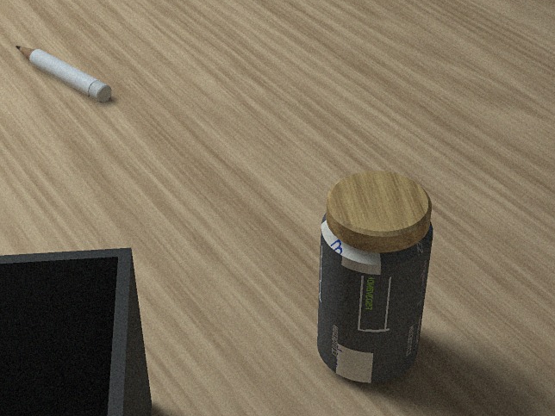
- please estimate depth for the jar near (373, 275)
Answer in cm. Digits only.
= 50.6
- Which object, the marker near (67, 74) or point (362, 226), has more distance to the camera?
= marker near (67, 74)
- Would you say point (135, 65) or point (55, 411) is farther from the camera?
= point (135, 65)
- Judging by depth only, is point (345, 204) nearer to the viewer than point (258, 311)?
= Yep
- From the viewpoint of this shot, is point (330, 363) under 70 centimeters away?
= Yep
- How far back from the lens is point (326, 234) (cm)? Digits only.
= 51.8
